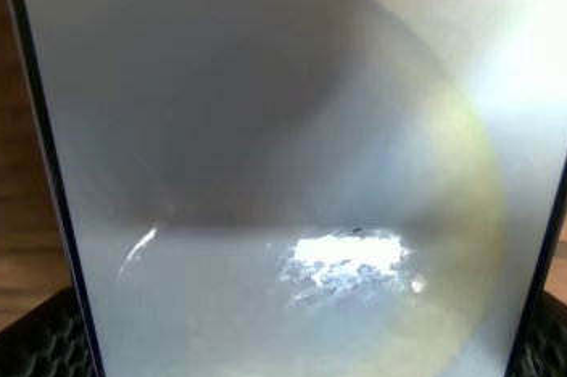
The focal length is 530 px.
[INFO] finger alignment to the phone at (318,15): right: 0.5 cm, up: 5.7 cm
